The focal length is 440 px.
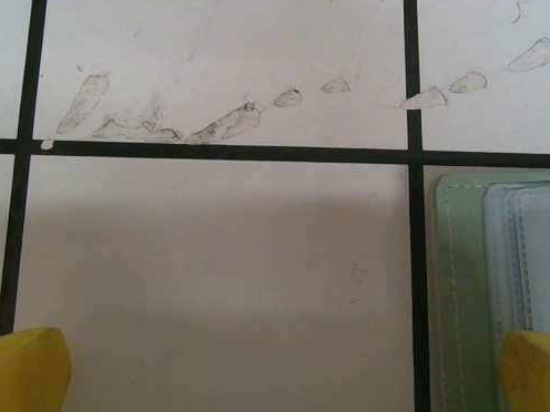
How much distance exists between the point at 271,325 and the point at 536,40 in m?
0.105

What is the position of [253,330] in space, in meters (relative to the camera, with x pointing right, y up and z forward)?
(-0.005, -0.030, 0.106)

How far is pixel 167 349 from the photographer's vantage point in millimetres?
105

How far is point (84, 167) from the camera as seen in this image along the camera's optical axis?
10.9 centimetres

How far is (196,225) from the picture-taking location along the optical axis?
0.109 metres

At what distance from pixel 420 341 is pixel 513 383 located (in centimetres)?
2.2

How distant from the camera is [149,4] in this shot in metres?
0.115

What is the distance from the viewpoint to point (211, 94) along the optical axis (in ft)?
0.370

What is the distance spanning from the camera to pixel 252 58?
0.114 metres

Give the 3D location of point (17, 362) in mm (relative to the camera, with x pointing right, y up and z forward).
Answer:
(-46, -28, 78)

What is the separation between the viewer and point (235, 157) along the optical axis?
111 millimetres

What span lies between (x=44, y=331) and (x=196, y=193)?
0.146 ft

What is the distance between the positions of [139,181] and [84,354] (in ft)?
0.142

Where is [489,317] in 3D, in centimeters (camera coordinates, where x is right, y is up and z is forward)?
(5.3, -2.7, 10.8)

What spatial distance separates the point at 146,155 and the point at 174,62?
2.6 centimetres

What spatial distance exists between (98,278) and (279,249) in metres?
0.045

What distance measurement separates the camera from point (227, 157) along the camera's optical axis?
0.364ft

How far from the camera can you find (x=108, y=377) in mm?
104
